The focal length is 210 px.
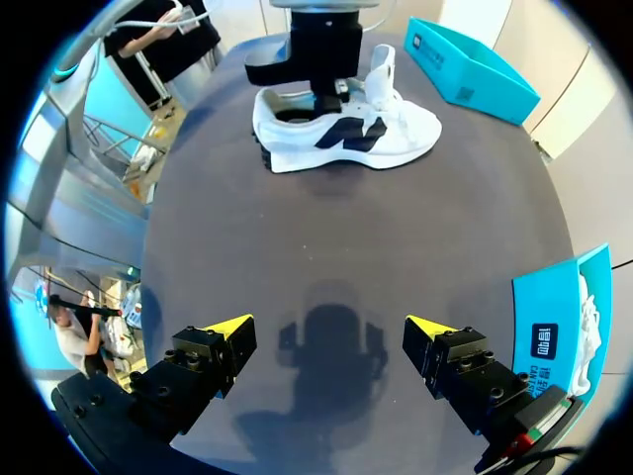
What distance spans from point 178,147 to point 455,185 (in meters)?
0.550

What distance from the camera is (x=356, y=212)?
27.9cm

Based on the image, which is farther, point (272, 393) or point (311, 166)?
point (311, 166)

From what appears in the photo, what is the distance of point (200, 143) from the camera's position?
327mm

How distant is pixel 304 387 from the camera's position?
220mm

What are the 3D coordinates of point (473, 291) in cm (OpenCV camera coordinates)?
(20.8, 6.9, 24.5)

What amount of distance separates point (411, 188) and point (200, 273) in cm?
33.8

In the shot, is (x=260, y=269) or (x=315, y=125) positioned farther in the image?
(x=260, y=269)

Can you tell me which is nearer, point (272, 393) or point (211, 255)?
point (272, 393)

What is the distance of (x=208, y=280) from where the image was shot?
0.844 ft

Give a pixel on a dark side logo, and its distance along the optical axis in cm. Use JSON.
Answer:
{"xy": [341, 134], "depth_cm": 23.7}

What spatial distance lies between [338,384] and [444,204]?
0.970 ft

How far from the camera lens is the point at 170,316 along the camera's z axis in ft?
0.793

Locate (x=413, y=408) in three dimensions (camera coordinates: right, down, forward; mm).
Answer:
(116, 228, 205)

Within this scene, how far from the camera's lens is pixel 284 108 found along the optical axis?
0.239m

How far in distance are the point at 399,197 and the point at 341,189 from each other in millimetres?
84

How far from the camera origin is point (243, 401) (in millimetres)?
211

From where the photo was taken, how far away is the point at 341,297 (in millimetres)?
250
